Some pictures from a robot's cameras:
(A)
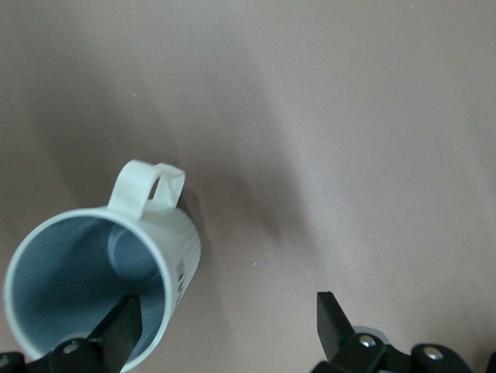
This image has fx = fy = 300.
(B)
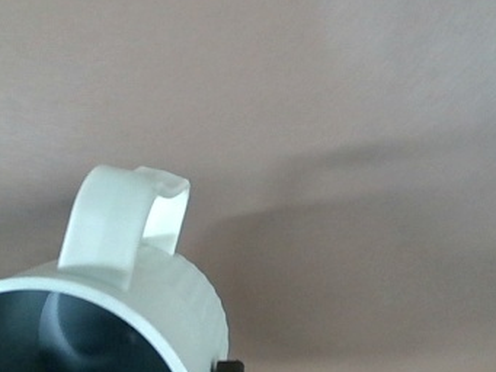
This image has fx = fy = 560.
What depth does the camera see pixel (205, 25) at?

Approx. 271 mm

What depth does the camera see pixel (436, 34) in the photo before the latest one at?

Approx. 221 mm

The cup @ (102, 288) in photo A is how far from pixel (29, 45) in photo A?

Approx. 193 mm

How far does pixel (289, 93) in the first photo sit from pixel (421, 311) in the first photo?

Approx. 197 mm

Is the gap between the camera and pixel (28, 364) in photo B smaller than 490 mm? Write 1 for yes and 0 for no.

1

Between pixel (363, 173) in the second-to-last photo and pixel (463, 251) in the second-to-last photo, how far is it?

Approx. 99 mm

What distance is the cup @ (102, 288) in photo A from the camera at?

Approx. 208 mm

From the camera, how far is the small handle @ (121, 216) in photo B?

Approx. 146 mm

